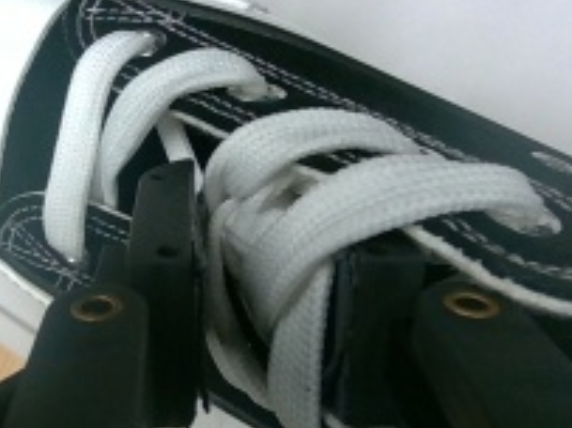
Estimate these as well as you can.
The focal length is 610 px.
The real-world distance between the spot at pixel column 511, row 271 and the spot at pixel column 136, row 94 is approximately 2.9 inches.
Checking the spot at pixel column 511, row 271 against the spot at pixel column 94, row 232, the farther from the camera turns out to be the spot at pixel column 94, row 232.
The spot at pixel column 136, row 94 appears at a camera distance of 4.5 inches.
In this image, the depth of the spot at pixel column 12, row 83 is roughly 5.3 inches.
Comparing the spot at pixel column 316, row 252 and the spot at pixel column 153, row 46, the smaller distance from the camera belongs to the spot at pixel column 316, row 252.
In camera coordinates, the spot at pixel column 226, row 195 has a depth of 4.3 inches.
